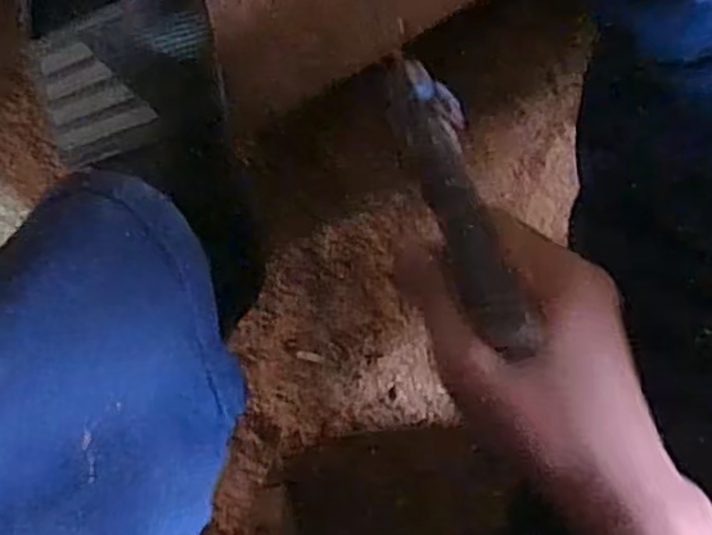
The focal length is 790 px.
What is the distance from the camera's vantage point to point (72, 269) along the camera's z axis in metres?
0.248

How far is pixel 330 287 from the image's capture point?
0.584m

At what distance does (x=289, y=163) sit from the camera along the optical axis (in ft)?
1.822

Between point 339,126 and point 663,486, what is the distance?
324 mm

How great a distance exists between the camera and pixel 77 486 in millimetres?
229

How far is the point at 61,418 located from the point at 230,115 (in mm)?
335

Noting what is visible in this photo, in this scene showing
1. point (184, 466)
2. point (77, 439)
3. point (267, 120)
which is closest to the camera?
point (77, 439)

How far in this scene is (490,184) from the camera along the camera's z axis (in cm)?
58.4

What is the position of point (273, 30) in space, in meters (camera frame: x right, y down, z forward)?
(-0.057, -0.160, 0.520)

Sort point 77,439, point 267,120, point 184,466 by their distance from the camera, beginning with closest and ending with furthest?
point 77,439 < point 184,466 < point 267,120

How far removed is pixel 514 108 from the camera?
577 mm

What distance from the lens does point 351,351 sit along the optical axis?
59.4 cm

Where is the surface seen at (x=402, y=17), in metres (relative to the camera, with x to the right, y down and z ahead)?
(0.030, -0.166, 0.519)

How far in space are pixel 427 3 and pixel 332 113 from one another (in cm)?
9.7

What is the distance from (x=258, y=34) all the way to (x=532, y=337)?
0.310m

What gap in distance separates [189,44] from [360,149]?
0.158 m

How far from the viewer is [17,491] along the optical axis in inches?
7.94

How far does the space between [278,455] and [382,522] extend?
0.087m

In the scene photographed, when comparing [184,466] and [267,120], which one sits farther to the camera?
[267,120]

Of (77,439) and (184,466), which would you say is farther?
(184,466)

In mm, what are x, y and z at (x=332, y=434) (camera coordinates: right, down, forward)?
(-20, 117, 592)

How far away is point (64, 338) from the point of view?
0.779 ft
